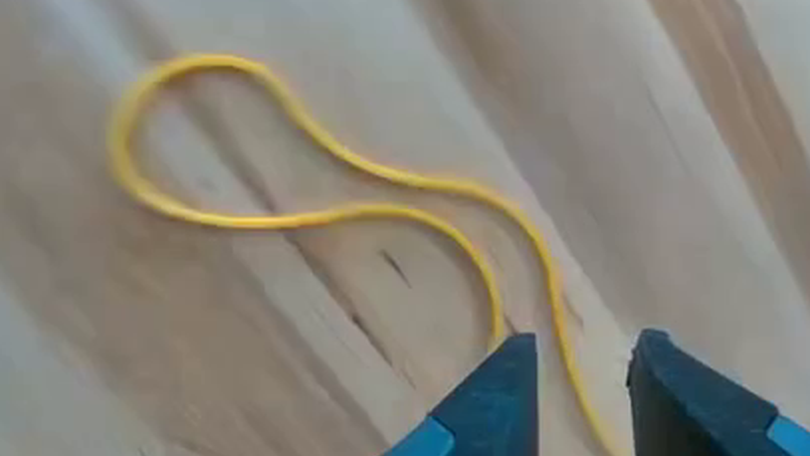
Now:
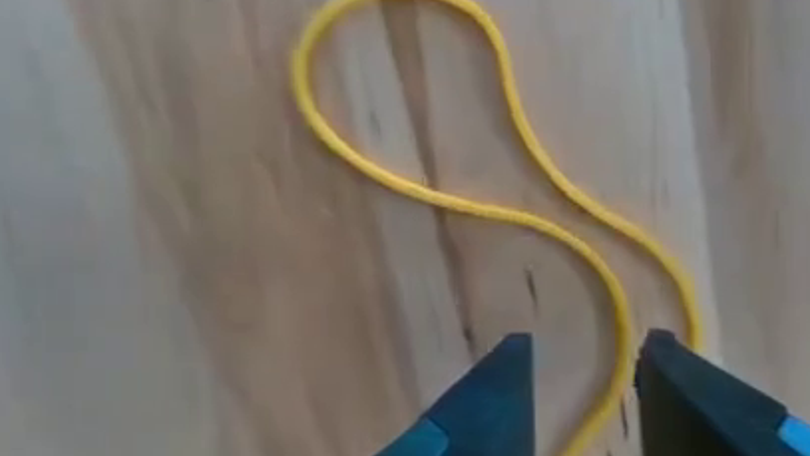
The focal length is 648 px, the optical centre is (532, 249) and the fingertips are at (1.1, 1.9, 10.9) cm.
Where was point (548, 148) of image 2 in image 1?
[353, 148]
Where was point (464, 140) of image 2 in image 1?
[283, 167]
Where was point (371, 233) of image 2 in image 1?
[238, 269]
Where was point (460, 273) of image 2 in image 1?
[327, 273]
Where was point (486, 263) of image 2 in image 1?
[345, 257]
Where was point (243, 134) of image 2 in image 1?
[102, 234]
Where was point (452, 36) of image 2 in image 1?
[236, 91]
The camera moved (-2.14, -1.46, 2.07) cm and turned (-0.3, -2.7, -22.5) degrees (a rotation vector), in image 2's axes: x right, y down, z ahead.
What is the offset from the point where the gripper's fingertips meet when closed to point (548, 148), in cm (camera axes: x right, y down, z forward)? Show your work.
Same point in image 1: (353, 148)
Lens distortion: small
Corrected for the turn = (353, 148) rotated by (0.3, 2.7, 22.5) degrees = (437, 91)
Parallax in x = 437 - 548 = -111 px
Pixels from centre = 437 - 532 = -95 px
Depth = (focal length * move right - pixels from centre * move ahead) / parallax = (648 * (-2.14) - (-95) * 2.07) / (-111) = (-1386.72 - (-196.65)) / (-111) = -1190.07 / (-111) = 10.7 cm
Right of the camera = (x - centre x) * depth / focal length = (548 - 532) * 10.7 / 648 = 0.3 cm
Down from the camera = (y - centre y) * depth / focal length = (148 - 249) * 10.7 / 648 = -1.7 cm
From the fingertips = (right, down, depth) - fingertips = (0.3, -1.7, 10.7) - (1.1, 1.9, 10.9) = (-0.8, -3.6, -0.2) cm
If I closed now, would that point be between the fingertips? no
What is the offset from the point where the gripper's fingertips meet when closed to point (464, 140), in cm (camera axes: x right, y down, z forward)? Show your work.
Same point in image 1: (283, 167)
Lens distortion: small
Corrected for the turn = (283, 167) rotated by (0.3, 2.7, 22.5) degrees = (366, 83)
Parallax in x = 366 - 464 = -98 px
Pixels from centre = 366 - 532 = -166 px
Depth = (focal length * move right - pixels from centre * move ahead) / parallax = (648 * (-2.14) - (-166) * 2.07) / (-98) = (-1386.72 - (-343.62)) / (-98) = -1043.1 / (-98) = 10.6 cm
Right of the camera = (x - centre x) * depth / focal length = (464 - 532) * 10.6 / 648 = -1.1 cm
Down from the camera = (y - centre y) * depth / focal length = (140 - 249) * 10.6 / 648 = -1.8 cm
From the fingertips = (right, down, depth) - fingertips = (-1.1, -1.8, 10.6) - (1.1, 1.9, 10.9) = (-2.2, -3.7, -0.3) cm
If I closed now, would that point be between the fingertips? no
